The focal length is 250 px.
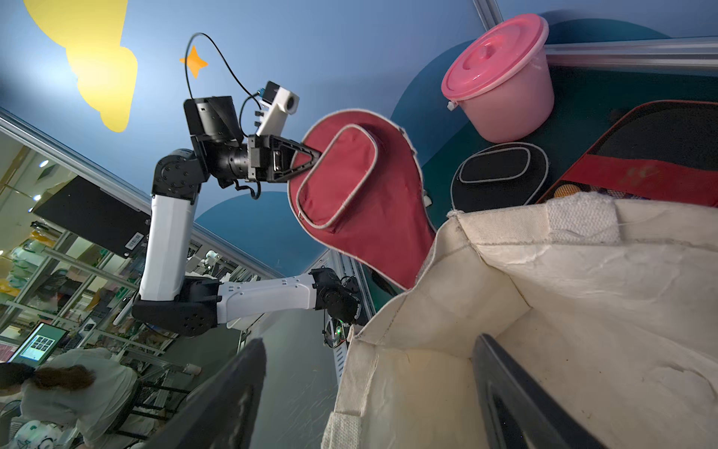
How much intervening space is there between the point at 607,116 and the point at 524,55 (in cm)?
19.6

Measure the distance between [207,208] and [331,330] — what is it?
53.5 cm

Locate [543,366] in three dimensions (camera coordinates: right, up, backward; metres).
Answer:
(0.252, -0.193, -0.342)

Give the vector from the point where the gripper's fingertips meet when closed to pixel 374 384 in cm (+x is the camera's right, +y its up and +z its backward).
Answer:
(1.7, -12.2, -17.9)

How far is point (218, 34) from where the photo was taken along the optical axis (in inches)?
23.58

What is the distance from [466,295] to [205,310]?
0.417 m

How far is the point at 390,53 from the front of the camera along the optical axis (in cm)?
68.8

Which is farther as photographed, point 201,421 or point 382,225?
point 382,225

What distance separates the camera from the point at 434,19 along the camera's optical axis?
668 mm

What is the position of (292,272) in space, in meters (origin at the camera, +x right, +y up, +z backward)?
(-0.261, -0.216, -1.006)

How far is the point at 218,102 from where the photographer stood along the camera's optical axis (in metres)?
0.384

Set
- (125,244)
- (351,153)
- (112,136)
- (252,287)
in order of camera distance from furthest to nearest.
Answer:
(125,244) → (112,136) → (252,287) → (351,153)

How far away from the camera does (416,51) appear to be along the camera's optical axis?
69.7cm

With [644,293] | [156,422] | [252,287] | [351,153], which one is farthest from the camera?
[156,422]

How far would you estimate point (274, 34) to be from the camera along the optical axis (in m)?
0.619

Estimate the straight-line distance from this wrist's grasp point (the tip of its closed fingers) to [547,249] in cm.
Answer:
19.0

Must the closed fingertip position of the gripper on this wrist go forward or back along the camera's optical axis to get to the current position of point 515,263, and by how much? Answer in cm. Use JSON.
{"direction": "forward", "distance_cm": 13.9}

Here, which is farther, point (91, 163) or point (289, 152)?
point (91, 163)

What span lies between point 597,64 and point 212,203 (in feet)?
3.380

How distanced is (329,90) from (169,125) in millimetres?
441

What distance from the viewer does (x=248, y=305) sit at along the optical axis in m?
0.483

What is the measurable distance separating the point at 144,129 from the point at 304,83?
445 millimetres

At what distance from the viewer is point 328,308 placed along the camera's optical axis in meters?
0.575

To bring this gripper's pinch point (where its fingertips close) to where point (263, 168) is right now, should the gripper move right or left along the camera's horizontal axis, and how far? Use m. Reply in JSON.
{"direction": "left", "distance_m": 0.146}

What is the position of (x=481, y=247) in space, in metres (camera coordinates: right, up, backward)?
(0.120, -0.029, -0.244)

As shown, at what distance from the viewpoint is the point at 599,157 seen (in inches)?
16.55
